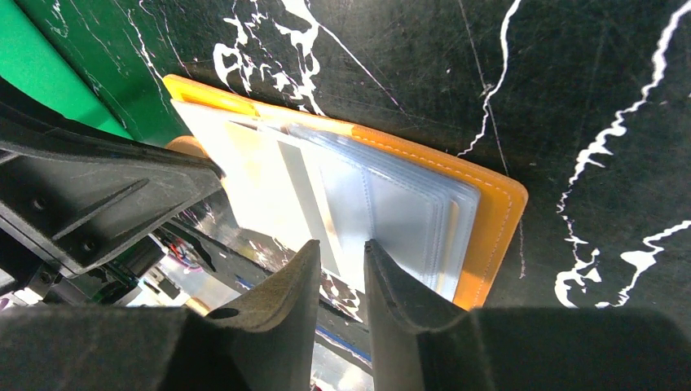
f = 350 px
Input: Where along the depth axis is the spot at pixel (266, 103), counting from the camera? Tell me briefly.
Output: 139 mm, roughly.
Input: Where along the depth axis is the spot at pixel (595, 62), counting from the camera? Tell me briefly.
Output: 69 mm, roughly.
Input: Where along the depth axis is the spot at pixel (76, 131), counting from the camera? Tell me briefly.
Output: 172 mm, roughly.
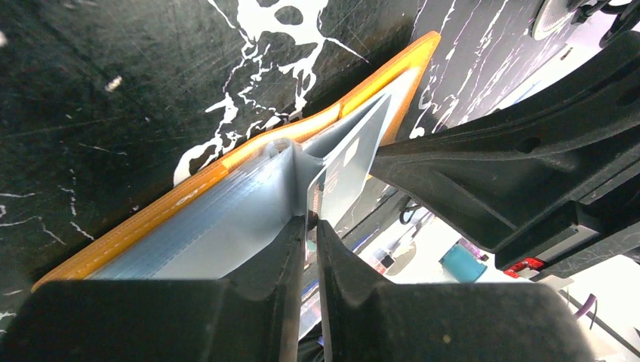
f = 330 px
Input: Where along the depth axis is the spot at pixel (493, 157), counting from the camera? Tell me briefly.
Output: 140 mm, roughly.
Input: Where along the depth axis is the spot at pixel (111, 188), counting from the camera? Tell me briefly.
Output: 78 mm, roughly.
Input: Where along the depth axis is the spot at pixel (293, 179), counting from the camera? Tell me briefly.
Output: 121 mm, roughly.
